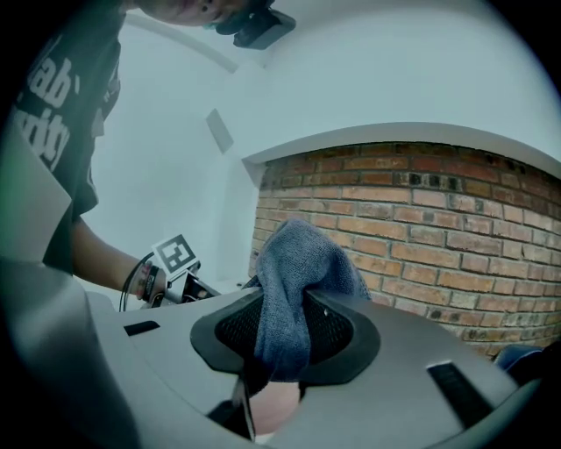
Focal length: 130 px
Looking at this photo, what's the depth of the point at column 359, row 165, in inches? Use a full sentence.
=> From the viewpoint of this photo, the point at column 359, row 165 is 16.9 inches away.
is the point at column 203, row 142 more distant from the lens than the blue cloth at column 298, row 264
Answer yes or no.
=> Yes
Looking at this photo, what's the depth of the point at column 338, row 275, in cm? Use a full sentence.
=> From where the picture was taken, the point at column 338, row 275 is about 9.8 centimetres away.
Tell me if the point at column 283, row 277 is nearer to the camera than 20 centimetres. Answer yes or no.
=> Yes
